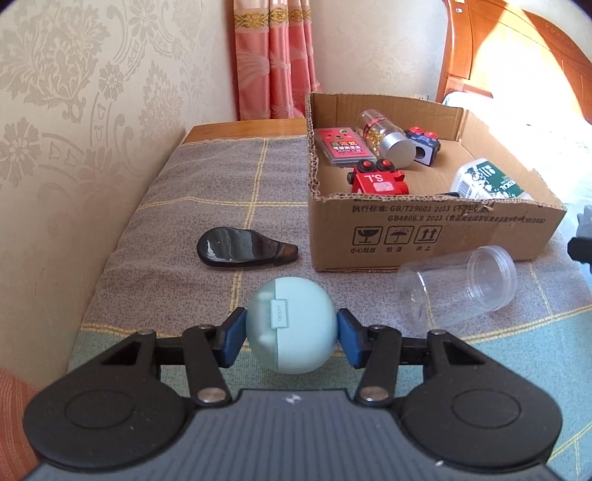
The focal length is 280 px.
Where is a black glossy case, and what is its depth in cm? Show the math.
Location: (241, 246)
Edges: (196, 247), (298, 247)
Size in pixels = 298 - 196 = 102 px
Actual size ≈ 8.9 cm
Depth = focal length × actual size / size in pixels = 280 × 8.9 / 102 = 24.4 cm
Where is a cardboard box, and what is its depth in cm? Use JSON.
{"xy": [426, 237], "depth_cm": 19.3}
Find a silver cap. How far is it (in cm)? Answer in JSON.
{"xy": [387, 139], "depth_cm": 28.0}
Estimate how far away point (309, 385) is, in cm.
16.9
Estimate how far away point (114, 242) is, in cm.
25.9
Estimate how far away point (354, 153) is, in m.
0.30
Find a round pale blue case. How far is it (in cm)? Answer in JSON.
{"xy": [292, 326], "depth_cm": 13.0}
